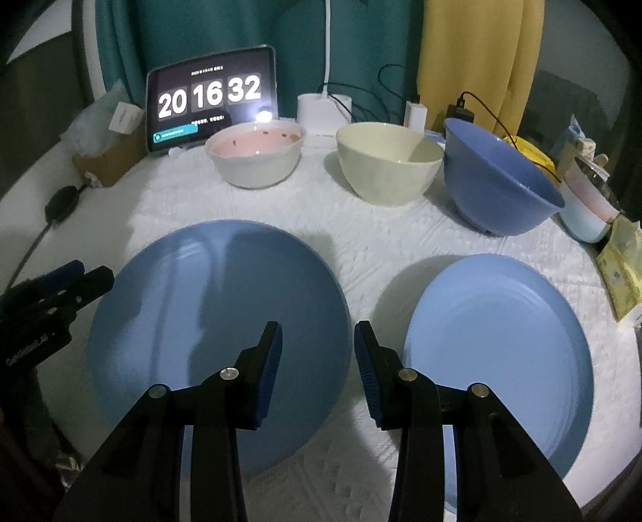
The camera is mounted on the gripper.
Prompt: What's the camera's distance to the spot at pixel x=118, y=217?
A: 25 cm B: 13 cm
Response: A: 25 cm

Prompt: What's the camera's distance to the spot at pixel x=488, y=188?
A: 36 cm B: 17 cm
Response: B: 17 cm

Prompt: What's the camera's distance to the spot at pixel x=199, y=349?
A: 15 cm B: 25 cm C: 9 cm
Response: A: 15 cm

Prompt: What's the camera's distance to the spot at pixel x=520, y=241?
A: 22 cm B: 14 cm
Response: A: 22 cm

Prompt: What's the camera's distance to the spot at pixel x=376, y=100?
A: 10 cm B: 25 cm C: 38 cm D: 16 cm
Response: C: 38 cm

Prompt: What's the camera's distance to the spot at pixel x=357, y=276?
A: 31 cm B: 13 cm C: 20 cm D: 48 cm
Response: C: 20 cm

